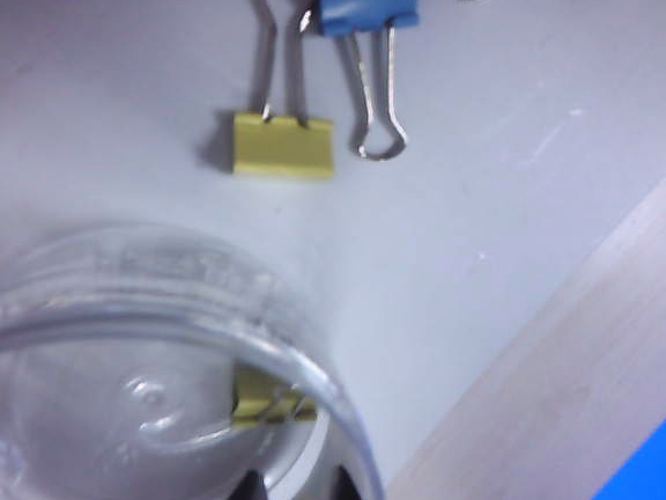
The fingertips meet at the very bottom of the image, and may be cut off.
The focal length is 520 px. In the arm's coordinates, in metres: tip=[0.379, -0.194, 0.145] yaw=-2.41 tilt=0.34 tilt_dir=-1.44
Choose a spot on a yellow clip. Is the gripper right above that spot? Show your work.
Yellow clip: pixel (276, 146)
Where the gripper would land: (281, 367)
Offset right in the image: about -0.001 m
Offset up in the image: about 0.060 m
Image right, in the arm's axes = (cos(yaw), sin(yaw)) = (cos(-2.41), sin(-2.41)) = (-0.744, -0.668)
Image up, in the arm's axes = (-sin(yaw), cos(yaw)) = (0.668, -0.744)
Move = offset right * image right + offset up * image up = -0.001 * (-0.744, -0.668) + 0.060 * (0.668, -0.744) = (0.041, -0.044) m
New position = tip + move = (0.379, -0.194) + (0.041, -0.044) = (0.420, -0.238) m
Length of the move = sqrt(0.041^2 + (-0.044)^2) = 0.060 m
Lined up (within 0.02 m)? 0.060 >= 0.02, so no
